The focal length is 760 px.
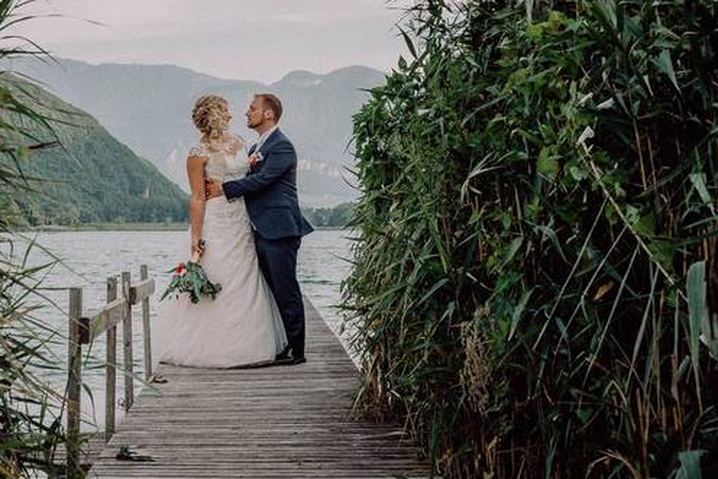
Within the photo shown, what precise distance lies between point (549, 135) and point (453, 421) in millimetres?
1510

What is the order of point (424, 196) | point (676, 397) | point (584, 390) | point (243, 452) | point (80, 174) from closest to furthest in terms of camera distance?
1. point (676, 397)
2. point (584, 390)
3. point (80, 174)
4. point (424, 196)
5. point (243, 452)

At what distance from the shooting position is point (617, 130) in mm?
2251

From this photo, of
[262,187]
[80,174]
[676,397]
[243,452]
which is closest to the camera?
[676,397]

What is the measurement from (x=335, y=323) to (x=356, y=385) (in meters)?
5.39

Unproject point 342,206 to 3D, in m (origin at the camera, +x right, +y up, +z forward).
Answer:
(-0.14, 0.25, 5.70)

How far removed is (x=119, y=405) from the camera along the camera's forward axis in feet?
28.2

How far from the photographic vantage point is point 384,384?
478 cm

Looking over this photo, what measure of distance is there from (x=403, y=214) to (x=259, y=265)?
3.39 meters

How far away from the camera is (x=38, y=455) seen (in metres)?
2.38

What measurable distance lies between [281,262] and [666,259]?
5.31 meters

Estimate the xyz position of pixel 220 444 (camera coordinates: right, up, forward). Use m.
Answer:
(-0.84, -1.24, 4.60)

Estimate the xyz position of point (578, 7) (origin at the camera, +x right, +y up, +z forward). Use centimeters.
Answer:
(73, 79, 269)

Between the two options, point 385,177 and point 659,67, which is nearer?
point 659,67

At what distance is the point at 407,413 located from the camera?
176 inches

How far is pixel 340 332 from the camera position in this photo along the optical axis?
5.45 m

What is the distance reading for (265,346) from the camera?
7112 mm

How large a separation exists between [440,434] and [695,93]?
2239mm

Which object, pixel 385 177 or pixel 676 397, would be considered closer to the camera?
pixel 676 397

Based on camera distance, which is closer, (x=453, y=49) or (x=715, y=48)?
(x=715, y=48)

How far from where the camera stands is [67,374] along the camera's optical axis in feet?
6.64

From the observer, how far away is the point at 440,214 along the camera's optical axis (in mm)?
3570

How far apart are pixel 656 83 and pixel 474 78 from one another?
4.80 ft
